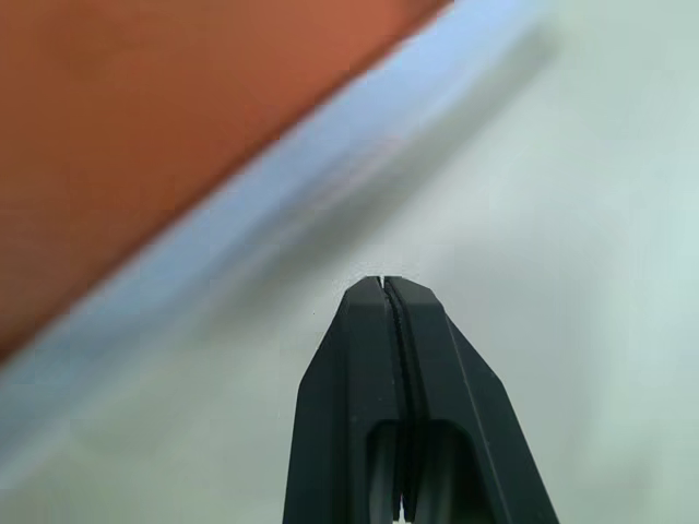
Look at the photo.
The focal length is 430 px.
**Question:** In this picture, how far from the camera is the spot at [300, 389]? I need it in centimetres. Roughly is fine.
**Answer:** 7

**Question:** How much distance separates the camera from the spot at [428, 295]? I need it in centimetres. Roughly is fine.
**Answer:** 8

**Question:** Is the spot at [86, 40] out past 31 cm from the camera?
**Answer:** No.

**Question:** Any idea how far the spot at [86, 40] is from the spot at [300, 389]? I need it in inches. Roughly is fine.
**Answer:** 5

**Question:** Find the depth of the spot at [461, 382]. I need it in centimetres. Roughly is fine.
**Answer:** 6

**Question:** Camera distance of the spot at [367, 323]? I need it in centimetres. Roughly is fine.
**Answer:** 7

